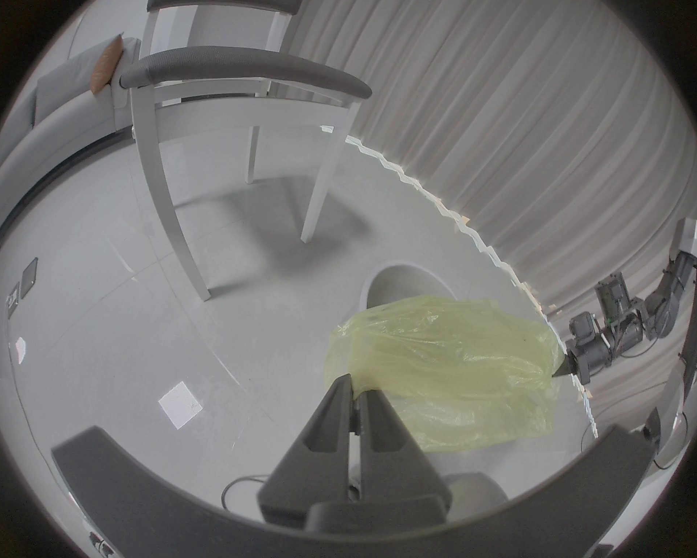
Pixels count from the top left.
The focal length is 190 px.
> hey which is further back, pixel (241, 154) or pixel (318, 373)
Pixel (241, 154).
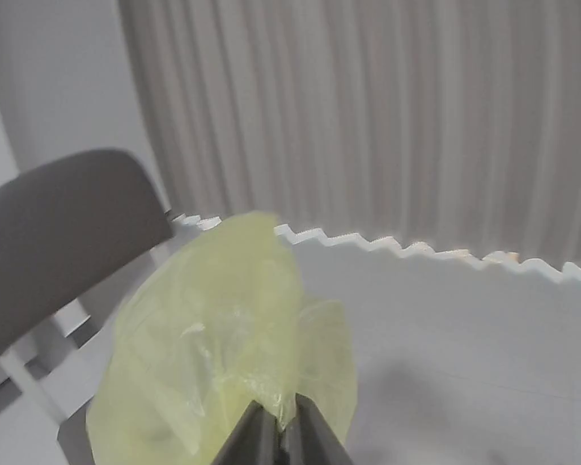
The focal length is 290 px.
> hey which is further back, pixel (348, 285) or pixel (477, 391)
Pixel (348, 285).
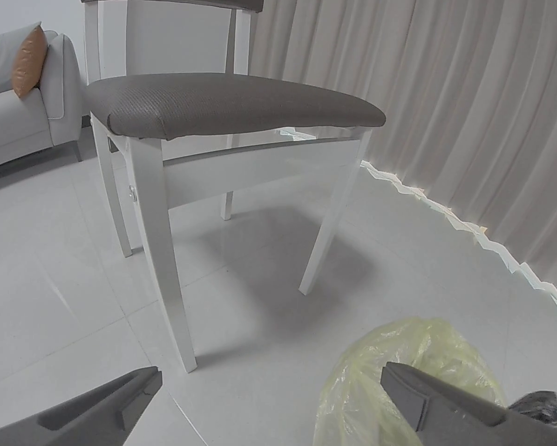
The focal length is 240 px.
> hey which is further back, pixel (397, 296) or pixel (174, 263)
Pixel (397, 296).
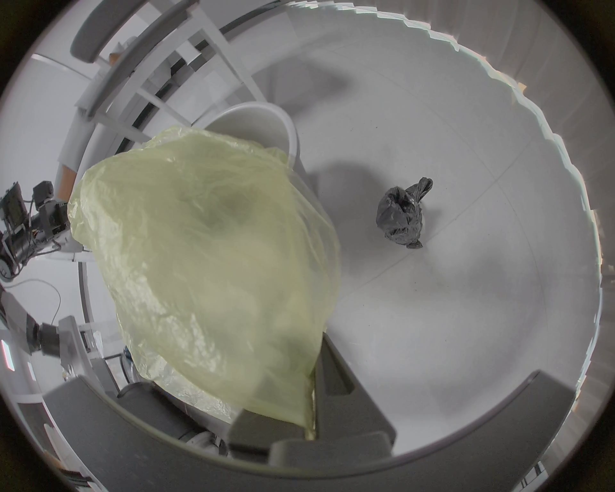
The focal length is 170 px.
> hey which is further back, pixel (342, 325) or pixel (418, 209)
Pixel (342, 325).
